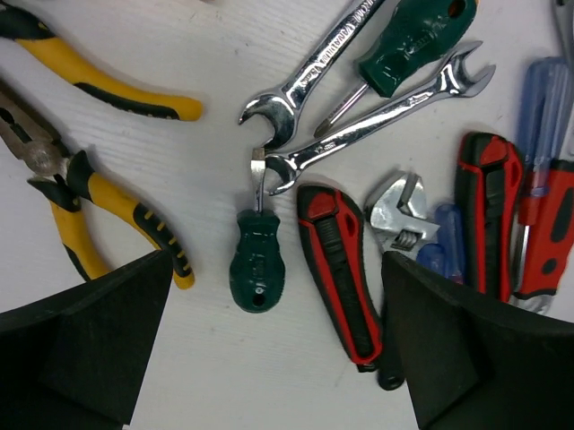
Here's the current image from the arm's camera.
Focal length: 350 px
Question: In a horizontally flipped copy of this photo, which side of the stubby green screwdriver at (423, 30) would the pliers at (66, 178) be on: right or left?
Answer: right

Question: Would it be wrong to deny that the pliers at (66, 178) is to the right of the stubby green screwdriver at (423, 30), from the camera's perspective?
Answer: no

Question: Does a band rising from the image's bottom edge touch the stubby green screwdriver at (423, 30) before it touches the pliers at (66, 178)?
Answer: no

